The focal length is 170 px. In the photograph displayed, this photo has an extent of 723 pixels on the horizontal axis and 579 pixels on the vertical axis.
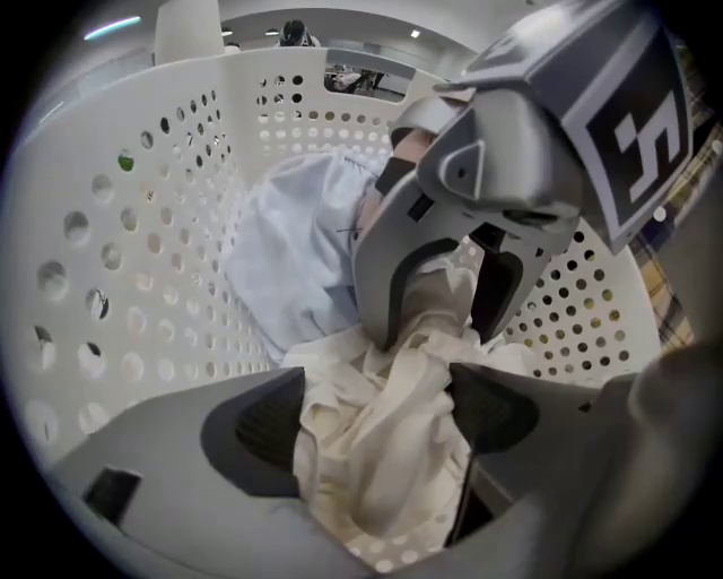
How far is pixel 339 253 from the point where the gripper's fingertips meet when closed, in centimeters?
8.1

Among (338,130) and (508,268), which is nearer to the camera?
(508,268)

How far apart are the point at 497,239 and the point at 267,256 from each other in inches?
6.06

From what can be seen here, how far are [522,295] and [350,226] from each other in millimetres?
142

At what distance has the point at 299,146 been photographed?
124mm

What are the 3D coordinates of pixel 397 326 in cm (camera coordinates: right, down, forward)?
(1.6, 3.1, 11.8)

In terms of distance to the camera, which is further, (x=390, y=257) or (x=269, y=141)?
(x=269, y=141)

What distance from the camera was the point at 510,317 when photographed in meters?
0.119

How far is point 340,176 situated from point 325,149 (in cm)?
4.2

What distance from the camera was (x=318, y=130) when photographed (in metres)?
0.119

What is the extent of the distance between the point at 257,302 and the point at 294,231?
0.188 feet

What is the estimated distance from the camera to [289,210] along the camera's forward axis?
11.2 centimetres

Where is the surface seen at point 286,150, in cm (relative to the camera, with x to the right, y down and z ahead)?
(-8.2, -12.2, 12.3)

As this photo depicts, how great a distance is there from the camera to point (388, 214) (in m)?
0.078

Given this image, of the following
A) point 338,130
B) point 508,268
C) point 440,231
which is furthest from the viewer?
point 338,130

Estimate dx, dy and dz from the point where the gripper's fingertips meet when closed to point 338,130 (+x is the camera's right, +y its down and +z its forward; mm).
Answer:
(-42, -195, 15)

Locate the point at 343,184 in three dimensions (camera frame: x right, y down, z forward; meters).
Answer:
(-0.023, -0.074, 0.117)

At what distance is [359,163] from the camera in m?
0.123

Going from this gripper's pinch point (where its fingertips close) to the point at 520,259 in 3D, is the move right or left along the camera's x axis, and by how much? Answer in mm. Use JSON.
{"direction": "right", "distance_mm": 92}

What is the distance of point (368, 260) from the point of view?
92mm

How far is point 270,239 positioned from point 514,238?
160 mm

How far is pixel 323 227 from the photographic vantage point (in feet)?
0.372

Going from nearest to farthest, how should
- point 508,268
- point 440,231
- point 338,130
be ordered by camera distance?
1. point 440,231
2. point 508,268
3. point 338,130

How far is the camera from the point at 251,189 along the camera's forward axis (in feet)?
0.418

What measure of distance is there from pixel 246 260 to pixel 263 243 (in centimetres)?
1.7

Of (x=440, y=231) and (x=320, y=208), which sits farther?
(x=320, y=208)
